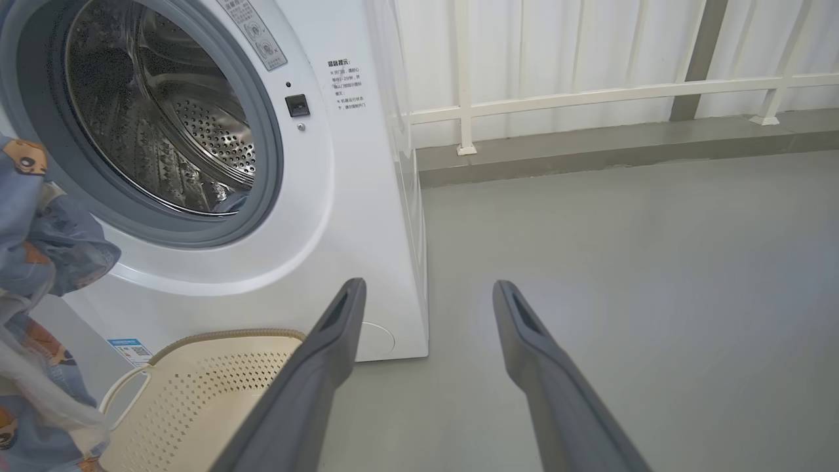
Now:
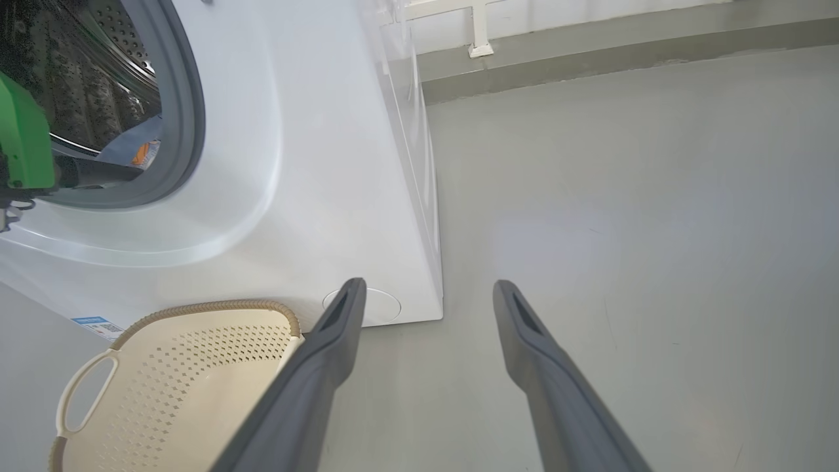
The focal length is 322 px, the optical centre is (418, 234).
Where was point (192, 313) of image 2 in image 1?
[222, 338]
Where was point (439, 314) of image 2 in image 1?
[425, 352]
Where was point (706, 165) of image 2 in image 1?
[641, 245]
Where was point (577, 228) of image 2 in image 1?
[539, 290]
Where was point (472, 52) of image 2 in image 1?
[459, 151]
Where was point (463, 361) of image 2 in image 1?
[443, 392]
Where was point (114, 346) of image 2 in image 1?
[151, 362]
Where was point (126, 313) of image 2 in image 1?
[161, 337]
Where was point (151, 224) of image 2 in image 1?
[214, 259]
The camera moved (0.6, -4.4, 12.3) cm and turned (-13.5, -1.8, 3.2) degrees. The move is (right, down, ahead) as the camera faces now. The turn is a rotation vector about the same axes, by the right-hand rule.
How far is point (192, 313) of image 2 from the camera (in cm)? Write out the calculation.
In image 1: (222, 338)
Lens distortion: small
Without the rotation = (222, 338) rotated by (13.5, 1.8, -3.2) degrees = (248, 267)
Disparity in x = 248 - 192 = 56 px
Pixels from centre = 248 - 418 = -170 px
Depth = (focal length * move right - pixels from centre * move ahead) / disparity = (322 * 0.6 - (-170) * 12.3) / 56 = (193.2 - (-2091)) / 56 = 2284.2 / 56 = 40.8 cm
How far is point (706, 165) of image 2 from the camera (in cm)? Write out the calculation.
In image 1: (641, 245)
Lens distortion: too large to triangulate
Estimated depth ≈ 52.3 cm
